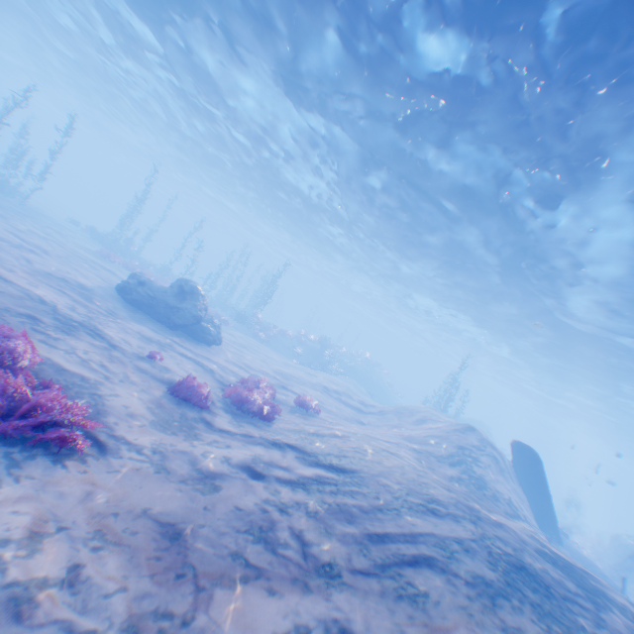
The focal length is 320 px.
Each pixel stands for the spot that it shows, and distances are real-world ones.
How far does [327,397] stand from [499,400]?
7393cm

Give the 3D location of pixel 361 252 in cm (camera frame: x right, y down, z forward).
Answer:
(447, -658, 3212)

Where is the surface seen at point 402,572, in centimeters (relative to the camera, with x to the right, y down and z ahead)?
(110, 328, 408)

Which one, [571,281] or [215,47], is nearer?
[215,47]

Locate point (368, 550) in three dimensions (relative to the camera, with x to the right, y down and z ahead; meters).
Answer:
(0.70, 3.21, 4.37)

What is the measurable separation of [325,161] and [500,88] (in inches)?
456

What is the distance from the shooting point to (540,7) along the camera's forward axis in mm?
7664

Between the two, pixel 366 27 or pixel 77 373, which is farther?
pixel 366 27

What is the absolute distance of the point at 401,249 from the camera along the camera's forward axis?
25688 mm

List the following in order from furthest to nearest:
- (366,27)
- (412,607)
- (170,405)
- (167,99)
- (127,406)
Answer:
(167,99) → (366,27) → (170,405) → (127,406) → (412,607)

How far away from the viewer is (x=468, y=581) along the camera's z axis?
4152 millimetres

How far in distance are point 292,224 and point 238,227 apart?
2587cm

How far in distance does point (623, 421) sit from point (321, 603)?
4662 cm

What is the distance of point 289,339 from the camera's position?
31.9m

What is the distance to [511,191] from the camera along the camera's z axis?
44.4ft

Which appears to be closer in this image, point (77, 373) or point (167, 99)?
point (77, 373)

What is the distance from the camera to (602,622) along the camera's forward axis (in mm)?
4320

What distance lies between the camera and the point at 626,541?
22234 mm

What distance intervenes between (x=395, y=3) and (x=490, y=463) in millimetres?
14731

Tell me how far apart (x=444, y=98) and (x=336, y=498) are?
13082mm

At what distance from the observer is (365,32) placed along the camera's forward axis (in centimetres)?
1070

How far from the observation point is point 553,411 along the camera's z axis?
169 feet

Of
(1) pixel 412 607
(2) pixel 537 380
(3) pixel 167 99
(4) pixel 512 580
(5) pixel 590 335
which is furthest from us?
(2) pixel 537 380
